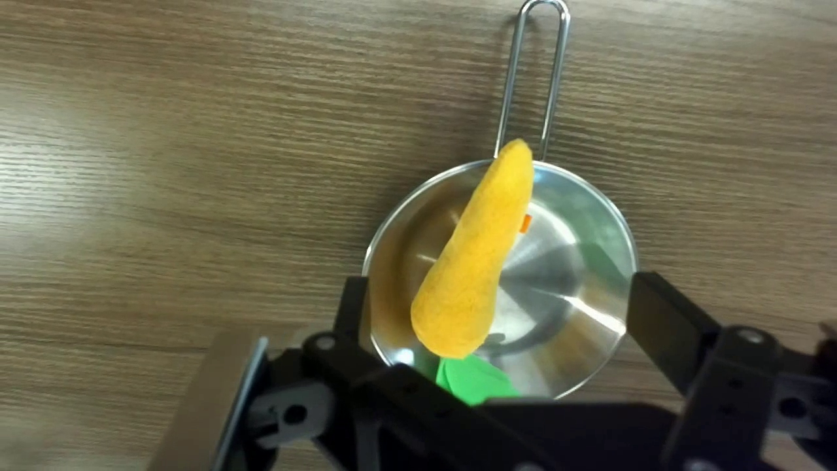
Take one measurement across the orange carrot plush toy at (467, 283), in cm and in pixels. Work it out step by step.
Real size ≈ 9.7 cm
Edges: (431, 352), (532, 160)
Size in the image = √((532 − 431)² + (352 − 160)²) = 217 px
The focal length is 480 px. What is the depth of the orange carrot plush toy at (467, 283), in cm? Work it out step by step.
Distance = focal length × real size ÷ size in the image = 480 × 9.7 ÷ 217 = 21.5 cm
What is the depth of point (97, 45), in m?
0.227
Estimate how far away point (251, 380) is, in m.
0.100
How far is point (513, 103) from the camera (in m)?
0.234
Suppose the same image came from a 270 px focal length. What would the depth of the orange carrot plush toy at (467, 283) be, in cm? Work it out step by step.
Distance = focal length × real size ÷ size in the image = 270 × 9.7 ÷ 217 = 12.1 cm
